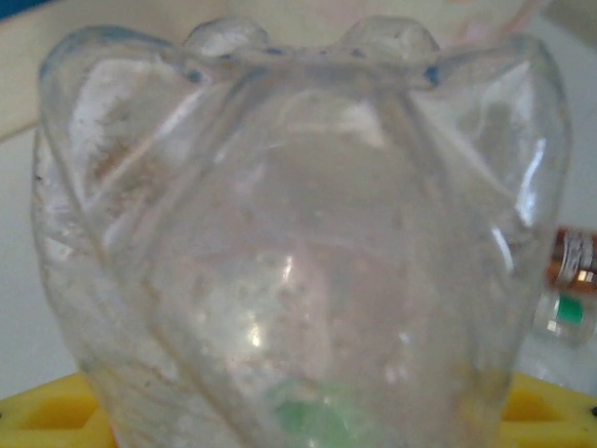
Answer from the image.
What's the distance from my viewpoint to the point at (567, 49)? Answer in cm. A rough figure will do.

~55cm

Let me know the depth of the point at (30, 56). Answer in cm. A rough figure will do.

~45cm

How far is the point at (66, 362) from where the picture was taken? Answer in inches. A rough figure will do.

~15in

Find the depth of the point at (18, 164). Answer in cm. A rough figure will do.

~48cm

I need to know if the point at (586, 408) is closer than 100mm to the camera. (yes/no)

yes

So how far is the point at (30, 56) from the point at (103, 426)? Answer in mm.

~524mm

